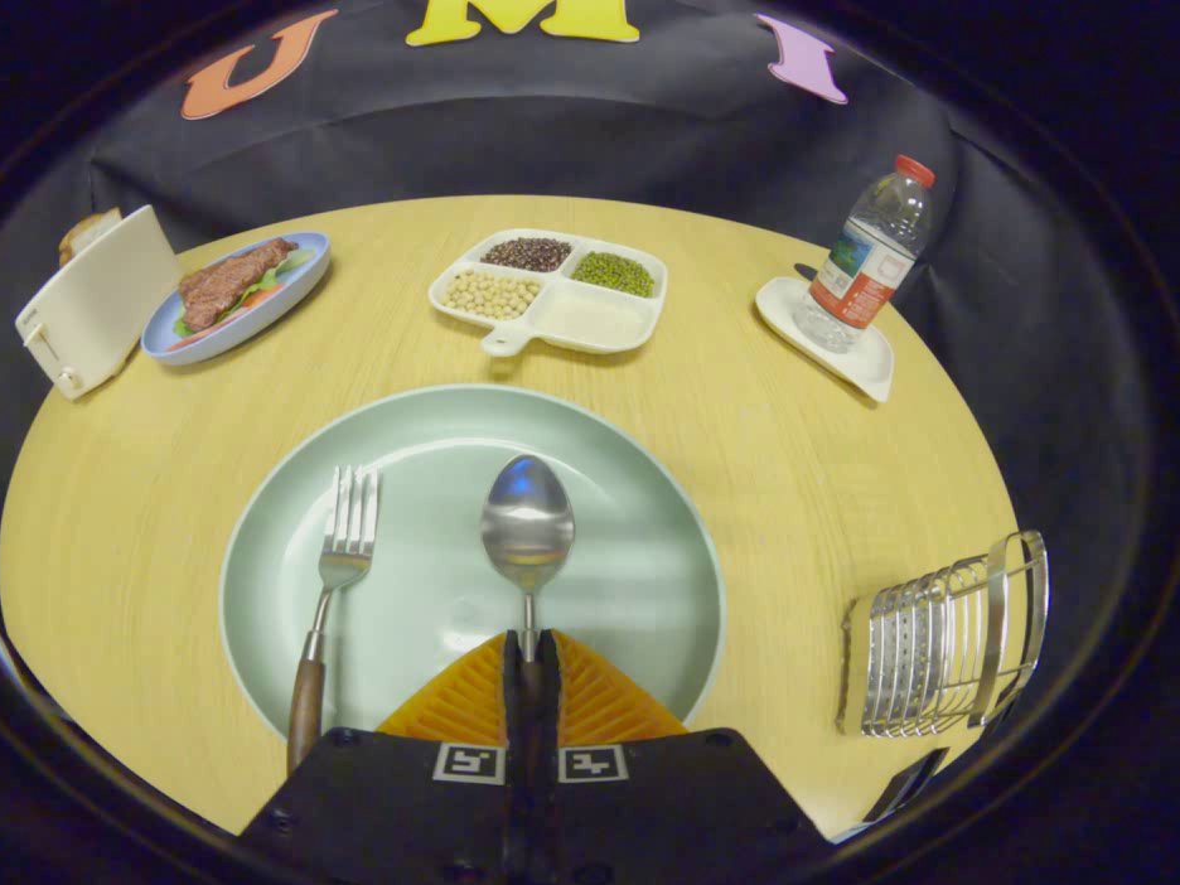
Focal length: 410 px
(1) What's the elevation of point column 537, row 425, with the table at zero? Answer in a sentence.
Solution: It's 2.0 centimeters up.
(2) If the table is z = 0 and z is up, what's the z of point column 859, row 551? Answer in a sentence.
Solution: It's 0.0 centimeters up.
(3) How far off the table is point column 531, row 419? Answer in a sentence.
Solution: Its height is 2.2 centimeters.
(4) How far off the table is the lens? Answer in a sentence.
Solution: The camera is at 17.2 centimeters.
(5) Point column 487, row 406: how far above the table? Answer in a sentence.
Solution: It's 2.5 centimeters up.
